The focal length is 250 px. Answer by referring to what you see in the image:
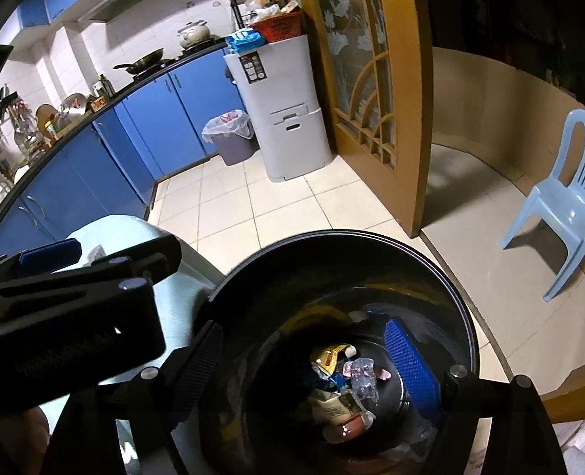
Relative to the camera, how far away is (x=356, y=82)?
2.477ft

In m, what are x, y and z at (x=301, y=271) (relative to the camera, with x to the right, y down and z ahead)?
(0.009, 0.032, 0.243)

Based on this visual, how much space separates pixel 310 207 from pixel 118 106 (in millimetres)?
1475

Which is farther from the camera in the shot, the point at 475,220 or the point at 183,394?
the point at 475,220

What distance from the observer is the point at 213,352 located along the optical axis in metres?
0.10

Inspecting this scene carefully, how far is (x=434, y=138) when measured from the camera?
3.945ft

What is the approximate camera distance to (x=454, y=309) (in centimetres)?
14.2

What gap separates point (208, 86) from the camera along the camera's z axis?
4.422 feet

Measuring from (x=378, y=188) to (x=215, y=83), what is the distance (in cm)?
121.9

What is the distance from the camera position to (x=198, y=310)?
0.19 metres

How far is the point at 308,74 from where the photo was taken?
941mm

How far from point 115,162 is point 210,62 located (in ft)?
2.75

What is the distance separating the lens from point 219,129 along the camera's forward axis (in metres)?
1.38

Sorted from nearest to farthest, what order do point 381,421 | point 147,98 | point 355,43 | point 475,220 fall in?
1. point 381,421
2. point 355,43
3. point 475,220
4. point 147,98

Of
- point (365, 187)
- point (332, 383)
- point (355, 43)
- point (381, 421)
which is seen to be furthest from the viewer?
point (365, 187)

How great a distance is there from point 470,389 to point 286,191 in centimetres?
121.0

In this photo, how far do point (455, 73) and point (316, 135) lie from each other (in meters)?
0.86

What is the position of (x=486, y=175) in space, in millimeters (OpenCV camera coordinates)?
(936, -322, 935)

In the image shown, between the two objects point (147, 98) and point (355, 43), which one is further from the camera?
point (147, 98)

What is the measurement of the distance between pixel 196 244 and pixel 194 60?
1156 millimetres

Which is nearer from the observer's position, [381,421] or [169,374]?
[169,374]

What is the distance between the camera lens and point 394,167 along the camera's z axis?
777 mm

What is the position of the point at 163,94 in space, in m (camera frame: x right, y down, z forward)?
(-0.842, -0.942, 1.288)
